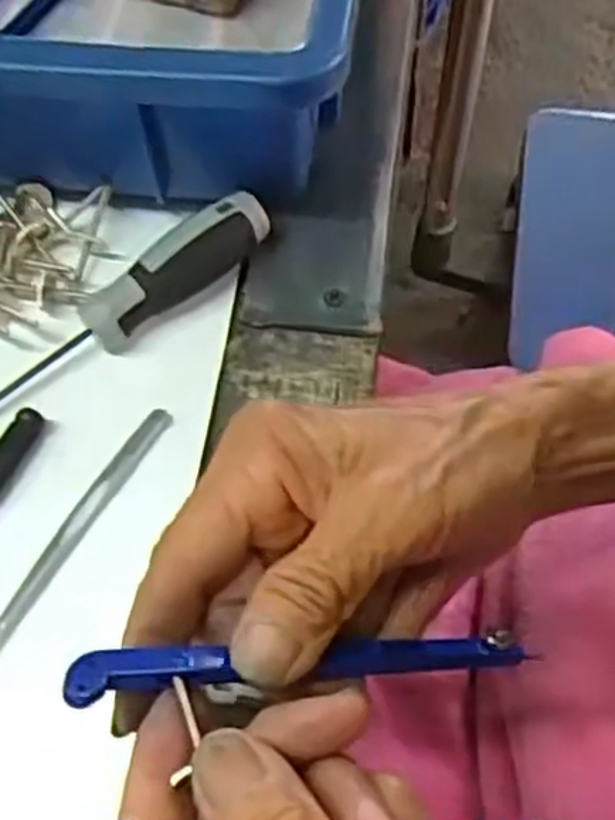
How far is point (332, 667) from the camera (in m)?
0.219
